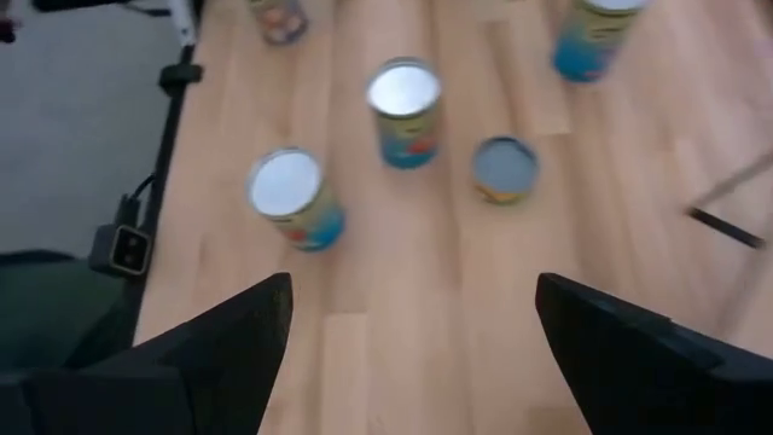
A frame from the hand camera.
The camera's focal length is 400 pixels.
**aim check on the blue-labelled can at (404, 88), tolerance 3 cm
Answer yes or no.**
no

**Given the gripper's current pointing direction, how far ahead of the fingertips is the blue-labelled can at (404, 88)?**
28.4 cm

